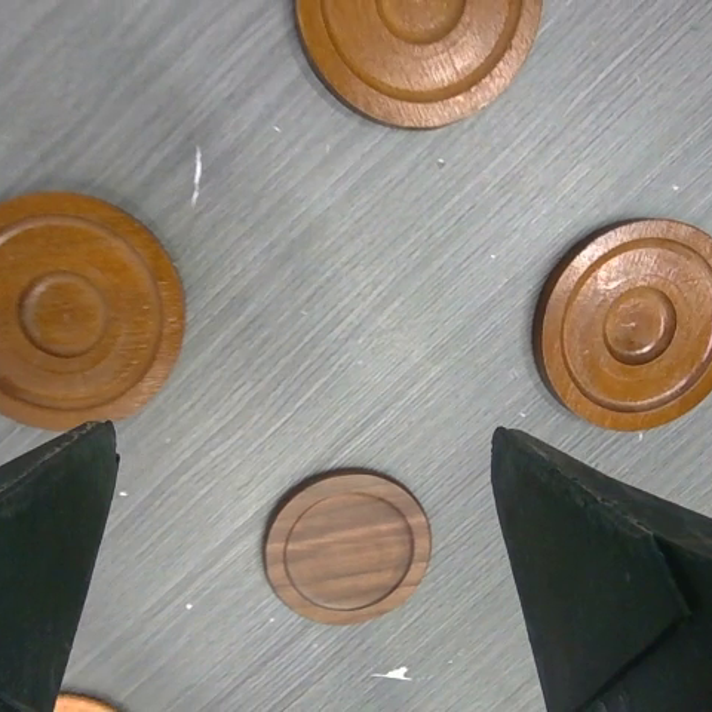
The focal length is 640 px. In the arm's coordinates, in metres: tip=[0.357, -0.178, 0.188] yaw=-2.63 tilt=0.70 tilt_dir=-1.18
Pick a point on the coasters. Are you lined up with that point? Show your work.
Coasters: at (61, 312)
Spot straight below the gripper: (273, 336)
Gap right in the picture ≈ -0.096 m
Gap up in the picture ≈ 0.014 m
Picture right, in the arm's axes = (cos(yaw), sin(yaw)) = (cos(-2.63), sin(-2.63)) = (-0.872, -0.490)
Picture up, in the arm's axes = (-sin(yaw), cos(yaw)) = (0.490, -0.872)
Move = gap right × picture right + gap up × picture up = -0.096 × (-0.872, -0.490) + 0.014 × (0.490, -0.872) = (0.091, 0.035) m
Target = tip + move = (0.357, -0.178) + (0.091, 0.035) = (0.448, -0.143) m
Length of the move = √(0.091² + 0.035²) = 0.097 m
Lined up (within 0.02 m)? 0.097 ≥ 0.02, so no
